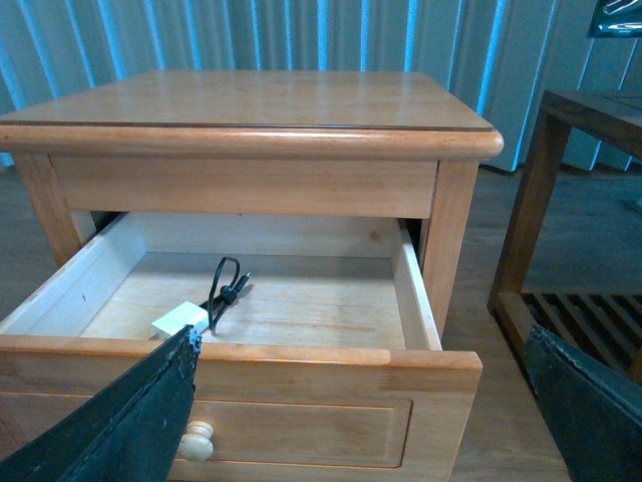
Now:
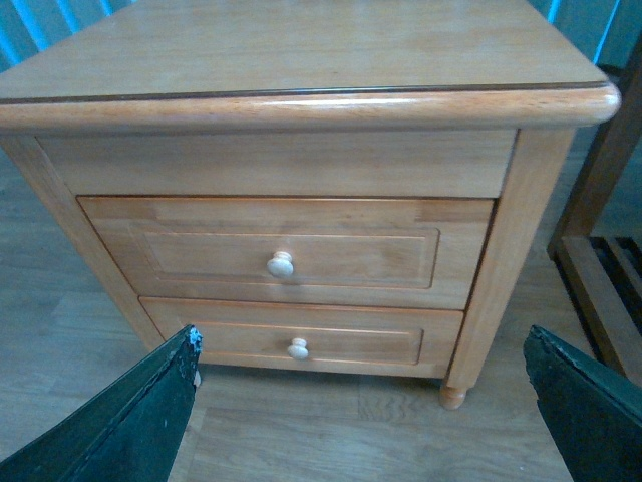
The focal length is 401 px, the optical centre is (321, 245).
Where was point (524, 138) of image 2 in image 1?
[443, 168]
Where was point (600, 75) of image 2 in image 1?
[490, 126]
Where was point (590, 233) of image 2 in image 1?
[521, 290]
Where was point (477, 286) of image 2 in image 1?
hidden
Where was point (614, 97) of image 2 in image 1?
[500, 139]
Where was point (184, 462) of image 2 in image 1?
out of view
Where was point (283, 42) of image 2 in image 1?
[262, 101]
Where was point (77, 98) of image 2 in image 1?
[95, 124]
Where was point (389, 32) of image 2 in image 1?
[344, 100]
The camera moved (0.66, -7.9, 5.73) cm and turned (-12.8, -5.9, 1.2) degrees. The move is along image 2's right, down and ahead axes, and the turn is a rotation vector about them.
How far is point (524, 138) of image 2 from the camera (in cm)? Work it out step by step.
Match in image 1: (443, 168)
Lens distortion: small
With the camera's turn undone = (443, 168) rotated by (12.8, 5.9, -1.2) degrees = (498, 60)
Shift in y = 60 - 138 = -78 px
Pixels from centre = 60 - 245 = -185 px
Depth = (focal length × move down - pixels from centre × move ahead) / shift = (401 × (-7.9) - (-185) × 5.73) / (-78) = (-3167.9 - (-1060.05)) / (-78) = -2107.85 / (-78) = 27.0 cm
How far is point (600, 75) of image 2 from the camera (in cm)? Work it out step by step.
Match in image 1: (490, 126)
Lens distortion: small
With the camera's turn undone = (490, 126) rotated by (12.8, 5.9, -1.2) degrees = (558, 5)
Shift in y = 5 - 75 = -70 px
Pixels from centre = 5 - 245 = -240 px
Depth = (focal length × move down - pixels from centre × move ahead) / shift = (401 × (-7.9) - (-240) × 5.73) / (-70) = (-3167.9 - (-1375.2)) / (-70) = -1792.7 / (-70) = 25.6 cm
